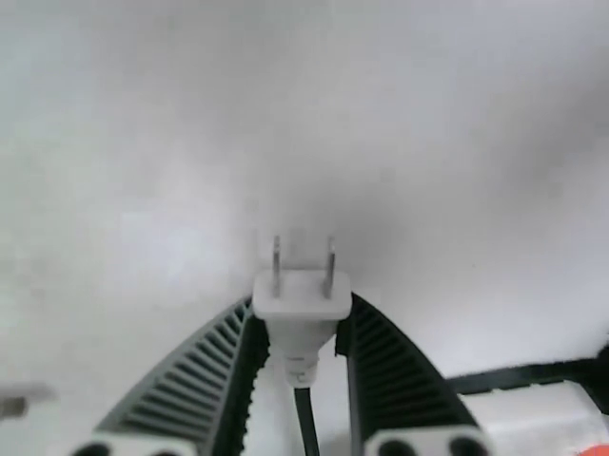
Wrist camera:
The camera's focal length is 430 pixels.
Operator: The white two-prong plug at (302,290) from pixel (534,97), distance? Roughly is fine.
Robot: ~7cm
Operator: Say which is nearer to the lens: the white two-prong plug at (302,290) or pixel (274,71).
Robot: Pixel (274,71)
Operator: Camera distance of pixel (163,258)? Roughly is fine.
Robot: ~11cm
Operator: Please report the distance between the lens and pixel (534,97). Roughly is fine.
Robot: ~10cm
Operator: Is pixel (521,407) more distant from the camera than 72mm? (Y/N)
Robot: Y
